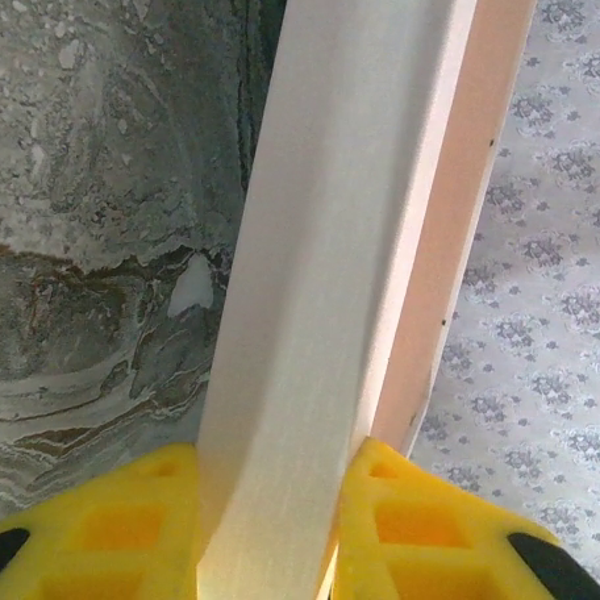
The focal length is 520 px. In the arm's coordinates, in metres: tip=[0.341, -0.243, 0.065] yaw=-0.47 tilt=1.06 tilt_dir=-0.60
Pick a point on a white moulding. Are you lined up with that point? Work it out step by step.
White moulding: pixel (320, 257)
Where the gripper would land if lowered straight down: (70, 385)
Offset right in the picture ~ 0.007 m
Offset up in the picture ~ 0.044 m
Picture right, in the arm's axes = (cos(yaw), sin(yaw)) = (cos(-0.47), sin(-0.47)) = (0.892, -0.453)
Picture up, in the arm's axes = (-sin(yaw), cos(yaw)) = (0.453, 0.892)
Move = offset right * picture right + offset up * picture up = 0.007 * (0.892, -0.453) + 0.044 * (0.453, 0.892) = (0.026, 0.036) m
New position = tip + move = (0.341, -0.243) + (0.026, 0.036) = (0.367, -0.207) m
Distance to move = sqrt(0.026**2 + 0.036**2) = 0.044 m
Lined up (within 0.02 m)? 0.044 >= 0.02, so no
